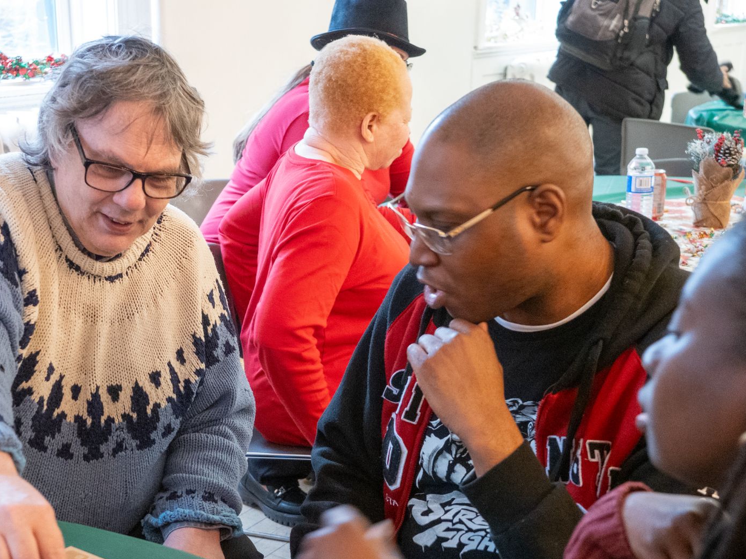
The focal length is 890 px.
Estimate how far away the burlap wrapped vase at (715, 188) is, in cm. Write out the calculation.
Endpoints: (715, 161), (695, 226)
Real size ≈ 21.7 cm
Apparent size = √((715 - 695)² + (226 - 161)²) = 68 px
Distance = focal length × real size / apparent size = 890 × 21.7 / 68 = 284.0 cm
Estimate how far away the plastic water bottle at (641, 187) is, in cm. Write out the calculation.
Endpoints: (642, 147), (639, 213)
Real size ≈ 21.6 cm
Apparent size = √((642 - 639)² + (213 - 147)²) = 66 px
Distance = focal length × real size / apparent size = 890 × 21.6 / 66 = 291.3 cm
